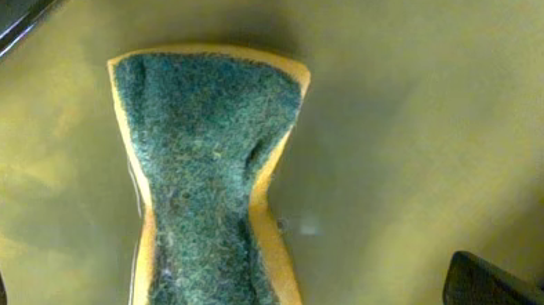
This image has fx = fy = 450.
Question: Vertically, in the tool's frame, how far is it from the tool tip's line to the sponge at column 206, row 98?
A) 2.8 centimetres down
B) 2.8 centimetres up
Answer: B

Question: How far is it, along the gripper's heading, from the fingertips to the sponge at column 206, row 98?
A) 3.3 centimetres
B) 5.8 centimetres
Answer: A

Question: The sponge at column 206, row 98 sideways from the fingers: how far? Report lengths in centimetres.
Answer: 0.4 centimetres left.

